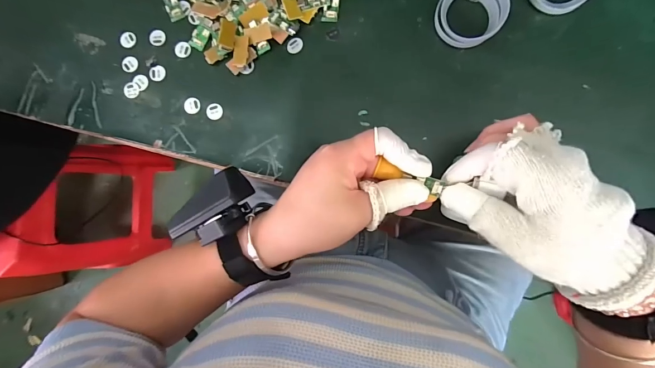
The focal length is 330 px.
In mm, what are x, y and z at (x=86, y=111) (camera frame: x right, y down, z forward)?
(-263, -79, 359)

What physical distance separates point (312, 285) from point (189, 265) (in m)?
0.121

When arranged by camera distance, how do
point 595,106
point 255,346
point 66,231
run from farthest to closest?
point 66,231, point 595,106, point 255,346

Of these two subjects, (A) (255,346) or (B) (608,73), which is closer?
(A) (255,346)

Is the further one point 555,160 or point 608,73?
point 608,73

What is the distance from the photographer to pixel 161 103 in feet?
1.162

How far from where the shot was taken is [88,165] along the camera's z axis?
788mm

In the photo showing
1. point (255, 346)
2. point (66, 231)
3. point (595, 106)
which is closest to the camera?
point (255, 346)

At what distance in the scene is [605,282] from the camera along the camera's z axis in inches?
8.11

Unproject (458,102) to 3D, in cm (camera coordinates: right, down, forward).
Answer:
(13.1, -8.1, 32.8)

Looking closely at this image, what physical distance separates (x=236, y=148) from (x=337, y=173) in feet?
0.495

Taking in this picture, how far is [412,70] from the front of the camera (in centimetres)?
33.3

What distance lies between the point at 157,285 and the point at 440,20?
35.6 cm

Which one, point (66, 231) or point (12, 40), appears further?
point (66, 231)

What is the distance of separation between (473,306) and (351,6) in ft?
1.344

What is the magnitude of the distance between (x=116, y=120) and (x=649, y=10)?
554 mm

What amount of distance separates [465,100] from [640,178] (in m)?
0.176

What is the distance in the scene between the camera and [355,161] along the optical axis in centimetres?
23.3

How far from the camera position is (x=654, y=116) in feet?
1.025

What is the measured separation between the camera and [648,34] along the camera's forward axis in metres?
0.317

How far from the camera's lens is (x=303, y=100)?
0.336 meters

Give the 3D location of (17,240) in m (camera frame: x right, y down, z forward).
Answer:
(-0.635, 0.115, 0.673)

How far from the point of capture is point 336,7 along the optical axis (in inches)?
13.11
